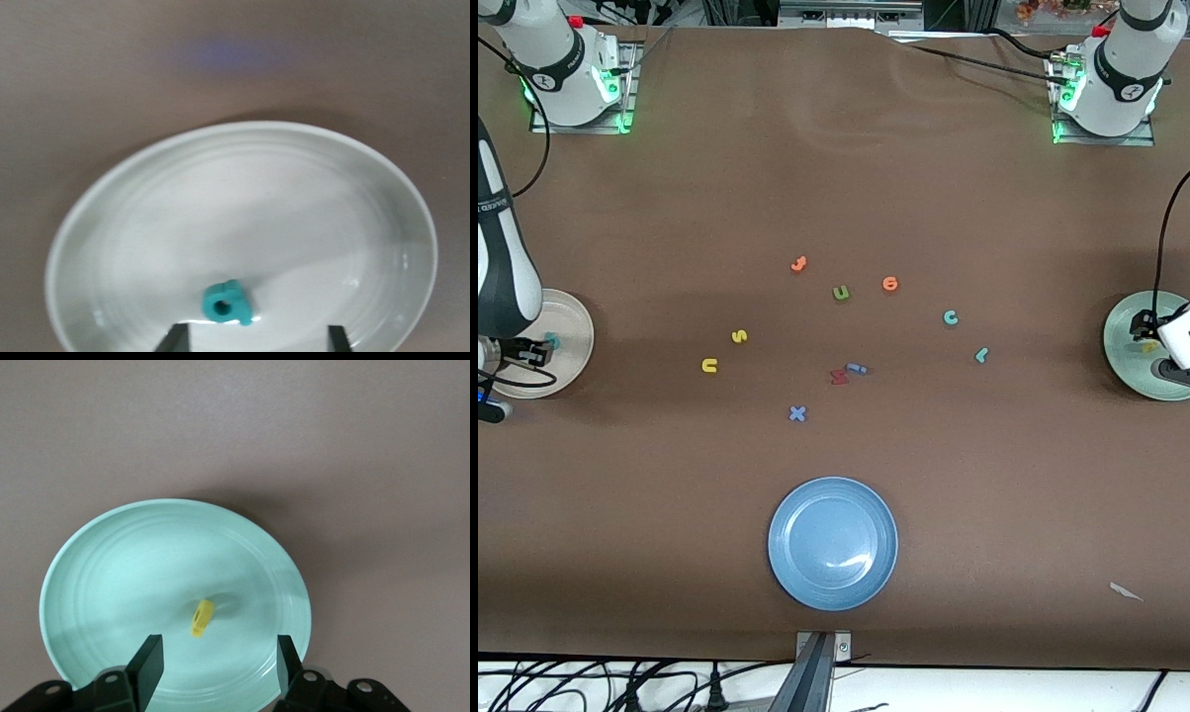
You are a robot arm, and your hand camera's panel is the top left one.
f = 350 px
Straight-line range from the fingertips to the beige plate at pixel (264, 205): 0.066 m.
